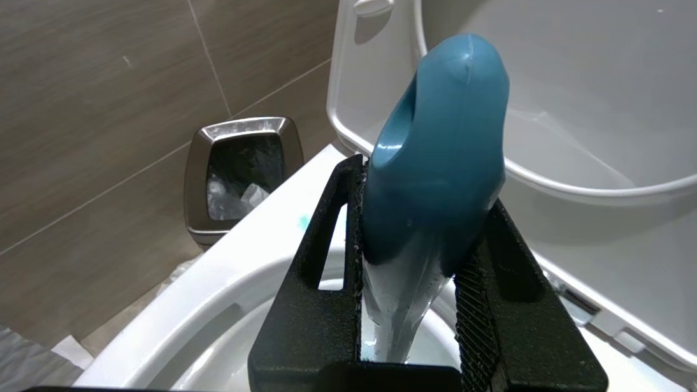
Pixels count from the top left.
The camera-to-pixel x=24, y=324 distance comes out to 0.692 meters.
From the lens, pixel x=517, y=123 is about 0.301 meters away.
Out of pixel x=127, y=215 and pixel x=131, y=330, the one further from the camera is pixel x=127, y=215.
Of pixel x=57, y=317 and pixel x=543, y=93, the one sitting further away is pixel x=57, y=317.
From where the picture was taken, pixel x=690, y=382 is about 0.311 meters away.
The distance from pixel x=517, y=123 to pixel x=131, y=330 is 0.365 meters.
